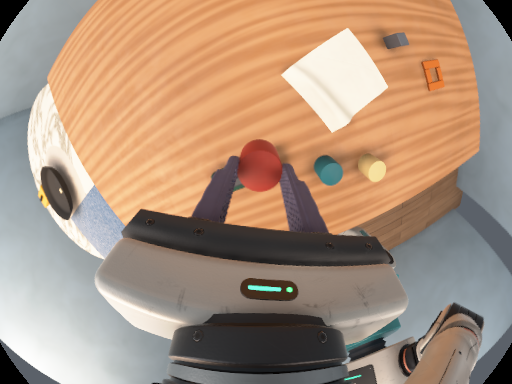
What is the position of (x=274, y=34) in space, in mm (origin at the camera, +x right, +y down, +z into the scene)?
(36, -304, 250)

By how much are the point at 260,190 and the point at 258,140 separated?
0.07m

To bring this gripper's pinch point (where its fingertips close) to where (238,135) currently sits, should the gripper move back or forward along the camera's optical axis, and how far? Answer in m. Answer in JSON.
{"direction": "forward", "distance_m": 0.149}

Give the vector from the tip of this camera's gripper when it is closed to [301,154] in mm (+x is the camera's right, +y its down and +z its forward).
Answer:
(93, -54, 165)

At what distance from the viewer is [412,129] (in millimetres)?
317

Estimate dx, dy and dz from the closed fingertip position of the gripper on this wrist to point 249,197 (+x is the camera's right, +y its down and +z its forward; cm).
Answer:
(-2.0, 4.0, 22.0)

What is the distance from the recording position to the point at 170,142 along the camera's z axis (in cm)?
36.3

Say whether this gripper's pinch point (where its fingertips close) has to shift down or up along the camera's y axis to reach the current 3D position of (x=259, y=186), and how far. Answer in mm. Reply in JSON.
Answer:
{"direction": "down", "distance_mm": 20}

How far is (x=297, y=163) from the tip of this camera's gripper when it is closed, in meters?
0.20

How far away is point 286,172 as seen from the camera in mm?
177

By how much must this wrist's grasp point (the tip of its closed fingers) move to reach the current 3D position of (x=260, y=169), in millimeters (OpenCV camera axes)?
(0, 2, -13)

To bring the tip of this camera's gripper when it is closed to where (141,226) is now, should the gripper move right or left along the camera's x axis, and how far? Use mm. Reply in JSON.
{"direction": "left", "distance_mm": 55}

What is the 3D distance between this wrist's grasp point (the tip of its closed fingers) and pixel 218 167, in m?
0.21

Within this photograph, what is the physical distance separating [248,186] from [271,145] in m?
0.06

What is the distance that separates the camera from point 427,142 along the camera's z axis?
327mm

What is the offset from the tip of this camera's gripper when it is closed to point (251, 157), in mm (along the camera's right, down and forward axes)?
(-9, -10, -18)

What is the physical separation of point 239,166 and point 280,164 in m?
0.04

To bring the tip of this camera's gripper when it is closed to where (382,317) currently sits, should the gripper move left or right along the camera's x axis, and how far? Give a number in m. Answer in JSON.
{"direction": "right", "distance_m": 0.044}

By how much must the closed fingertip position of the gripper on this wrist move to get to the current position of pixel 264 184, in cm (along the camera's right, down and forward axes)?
(0.5, 1.8, -0.3)

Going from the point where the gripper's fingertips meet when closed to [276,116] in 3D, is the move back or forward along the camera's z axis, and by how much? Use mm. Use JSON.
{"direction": "forward", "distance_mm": 128}
